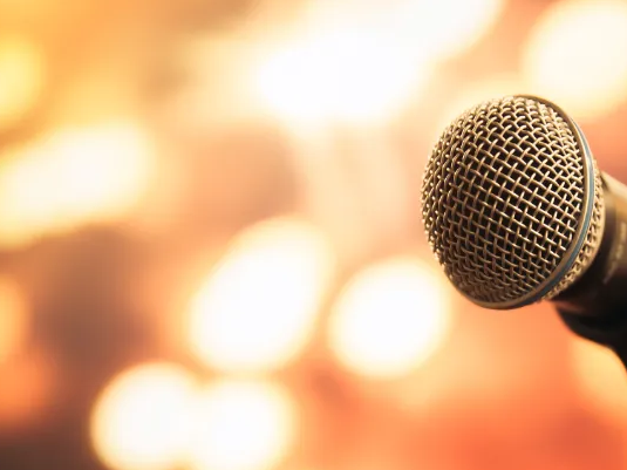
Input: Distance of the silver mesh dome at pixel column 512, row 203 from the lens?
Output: 22 cm
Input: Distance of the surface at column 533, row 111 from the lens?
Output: 23 cm
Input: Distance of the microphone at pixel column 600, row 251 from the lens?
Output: 24 cm
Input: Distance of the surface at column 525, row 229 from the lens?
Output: 22 cm
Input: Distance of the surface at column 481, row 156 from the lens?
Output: 22 cm
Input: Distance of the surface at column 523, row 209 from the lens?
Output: 22 cm
